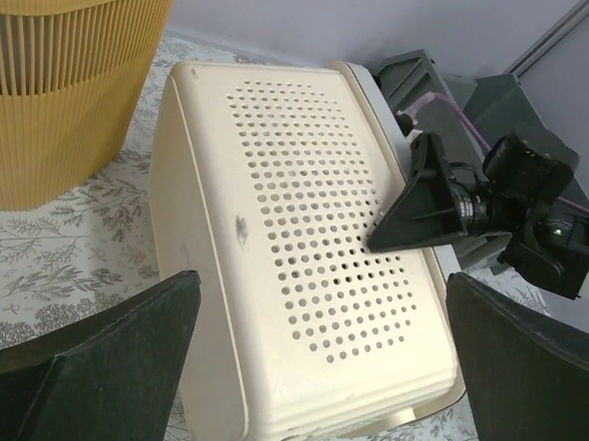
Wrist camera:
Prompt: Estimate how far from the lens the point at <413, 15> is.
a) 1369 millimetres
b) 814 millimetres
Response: b)

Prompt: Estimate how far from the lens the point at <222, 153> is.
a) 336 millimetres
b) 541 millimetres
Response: a)

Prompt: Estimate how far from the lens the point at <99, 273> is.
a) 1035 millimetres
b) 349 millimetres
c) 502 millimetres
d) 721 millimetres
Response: c)

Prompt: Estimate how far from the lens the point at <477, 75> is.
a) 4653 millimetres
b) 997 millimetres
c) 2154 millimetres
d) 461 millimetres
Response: b)

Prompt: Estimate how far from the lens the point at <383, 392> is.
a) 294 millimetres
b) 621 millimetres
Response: a)

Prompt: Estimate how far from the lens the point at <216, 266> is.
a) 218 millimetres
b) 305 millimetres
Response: b)

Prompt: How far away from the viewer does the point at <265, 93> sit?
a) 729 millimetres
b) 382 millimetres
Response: b)

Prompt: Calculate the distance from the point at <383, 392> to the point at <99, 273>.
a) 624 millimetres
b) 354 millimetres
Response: b)

